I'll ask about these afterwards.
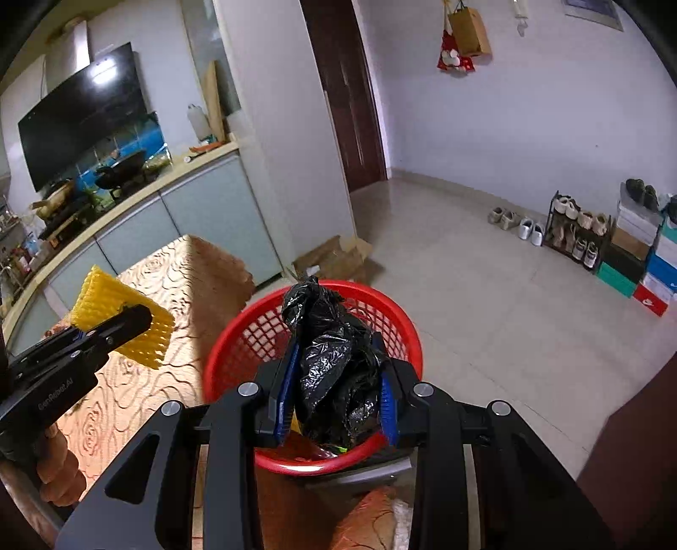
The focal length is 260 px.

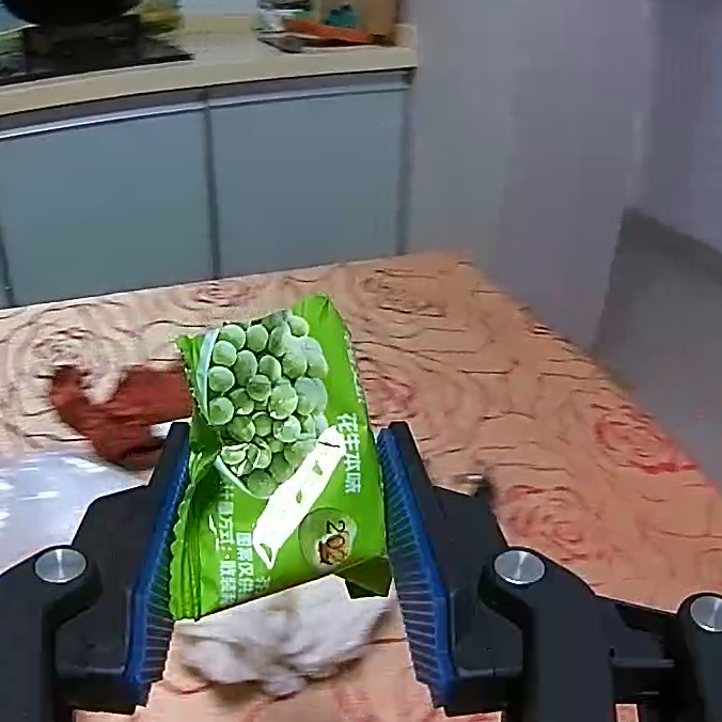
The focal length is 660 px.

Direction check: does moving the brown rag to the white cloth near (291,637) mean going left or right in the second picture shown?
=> right
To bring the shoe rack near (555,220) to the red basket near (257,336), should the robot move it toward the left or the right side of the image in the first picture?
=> left
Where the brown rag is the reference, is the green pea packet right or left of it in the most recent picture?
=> right
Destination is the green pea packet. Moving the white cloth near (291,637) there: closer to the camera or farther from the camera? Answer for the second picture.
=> closer
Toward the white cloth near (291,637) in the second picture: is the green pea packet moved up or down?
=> down
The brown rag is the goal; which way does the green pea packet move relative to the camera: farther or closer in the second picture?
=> farther
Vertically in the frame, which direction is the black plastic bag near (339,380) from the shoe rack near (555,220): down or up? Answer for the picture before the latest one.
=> down
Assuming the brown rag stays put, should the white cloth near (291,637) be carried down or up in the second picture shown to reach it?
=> up
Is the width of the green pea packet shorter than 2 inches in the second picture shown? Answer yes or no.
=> yes
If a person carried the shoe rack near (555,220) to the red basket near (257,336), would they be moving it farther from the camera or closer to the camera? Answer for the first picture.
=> closer
